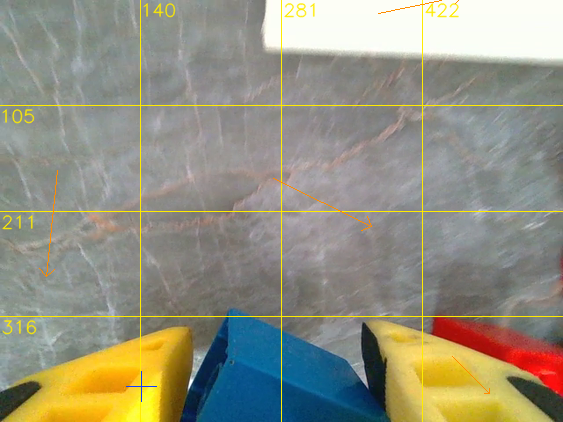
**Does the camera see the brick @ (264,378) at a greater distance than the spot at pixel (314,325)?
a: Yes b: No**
b

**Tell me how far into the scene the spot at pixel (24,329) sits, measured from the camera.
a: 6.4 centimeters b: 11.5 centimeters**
b

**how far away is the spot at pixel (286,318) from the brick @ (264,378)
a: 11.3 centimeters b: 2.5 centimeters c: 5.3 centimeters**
c

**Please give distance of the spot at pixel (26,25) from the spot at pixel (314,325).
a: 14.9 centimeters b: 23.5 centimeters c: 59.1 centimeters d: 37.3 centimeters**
a

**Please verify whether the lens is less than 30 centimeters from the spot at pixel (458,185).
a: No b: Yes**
b

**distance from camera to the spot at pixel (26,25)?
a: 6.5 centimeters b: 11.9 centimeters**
b

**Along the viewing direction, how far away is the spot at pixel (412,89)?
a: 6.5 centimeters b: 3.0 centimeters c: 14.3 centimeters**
c

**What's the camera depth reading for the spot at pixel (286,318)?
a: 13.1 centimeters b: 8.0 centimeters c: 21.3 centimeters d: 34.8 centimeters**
a

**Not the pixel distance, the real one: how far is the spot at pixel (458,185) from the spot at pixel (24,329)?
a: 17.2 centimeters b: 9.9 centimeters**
a

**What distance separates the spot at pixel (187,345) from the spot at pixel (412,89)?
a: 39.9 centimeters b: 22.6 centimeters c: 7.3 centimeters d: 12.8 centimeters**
d

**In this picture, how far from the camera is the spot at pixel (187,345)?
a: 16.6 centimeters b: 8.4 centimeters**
b

